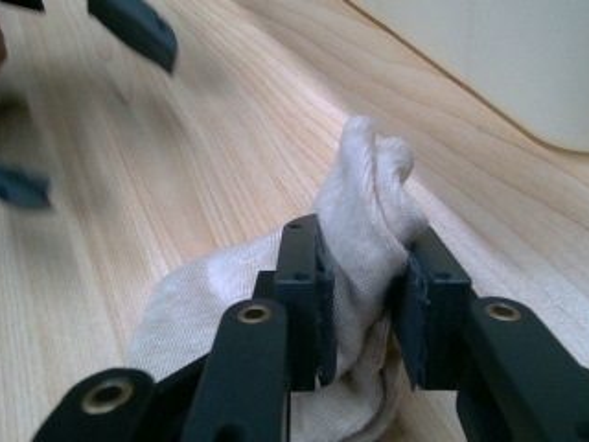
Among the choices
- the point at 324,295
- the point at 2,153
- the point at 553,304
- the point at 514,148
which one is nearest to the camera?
the point at 324,295

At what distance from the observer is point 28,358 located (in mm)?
150

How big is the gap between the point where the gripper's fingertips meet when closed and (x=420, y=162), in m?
0.053

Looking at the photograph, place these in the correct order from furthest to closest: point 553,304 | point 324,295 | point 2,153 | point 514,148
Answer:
1. point 2,153
2. point 514,148
3. point 553,304
4. point 324,295

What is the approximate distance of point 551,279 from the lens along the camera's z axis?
11.1cm

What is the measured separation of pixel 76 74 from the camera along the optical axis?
0.241 metres

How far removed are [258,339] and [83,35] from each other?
275 mm

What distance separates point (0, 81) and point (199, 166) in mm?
180

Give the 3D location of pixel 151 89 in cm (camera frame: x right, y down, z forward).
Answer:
(-7.4, -6.9, 21.3)

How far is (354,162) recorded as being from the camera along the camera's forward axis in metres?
0.089

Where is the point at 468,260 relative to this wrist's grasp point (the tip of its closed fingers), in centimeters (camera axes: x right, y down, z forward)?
(3.8, 0.4, 0.9)

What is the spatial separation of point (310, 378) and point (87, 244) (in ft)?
0.427

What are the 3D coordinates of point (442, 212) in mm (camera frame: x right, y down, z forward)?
(50, -3, 131)

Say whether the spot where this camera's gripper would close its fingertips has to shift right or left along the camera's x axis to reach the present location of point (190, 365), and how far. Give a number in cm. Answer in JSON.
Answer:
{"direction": "left", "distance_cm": 3.3}

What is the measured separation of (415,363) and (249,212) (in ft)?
0.303

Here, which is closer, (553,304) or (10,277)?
(553,304)

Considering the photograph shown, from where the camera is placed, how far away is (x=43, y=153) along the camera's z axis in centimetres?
21.1

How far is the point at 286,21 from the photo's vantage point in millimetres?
211

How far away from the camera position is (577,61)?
0.326 ft

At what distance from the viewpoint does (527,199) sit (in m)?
0.125

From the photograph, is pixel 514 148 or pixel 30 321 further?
pixel 30 321

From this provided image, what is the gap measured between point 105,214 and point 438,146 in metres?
0.140

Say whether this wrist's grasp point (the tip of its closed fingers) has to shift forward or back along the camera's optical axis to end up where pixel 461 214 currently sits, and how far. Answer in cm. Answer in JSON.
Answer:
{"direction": "forward", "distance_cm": 1.8}

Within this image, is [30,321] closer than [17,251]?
Yes

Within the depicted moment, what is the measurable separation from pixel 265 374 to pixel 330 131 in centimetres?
12.4

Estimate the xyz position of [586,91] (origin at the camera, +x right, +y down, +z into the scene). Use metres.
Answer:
(0.080, -0.035, 0.104)

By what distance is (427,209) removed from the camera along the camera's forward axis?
0.439ft
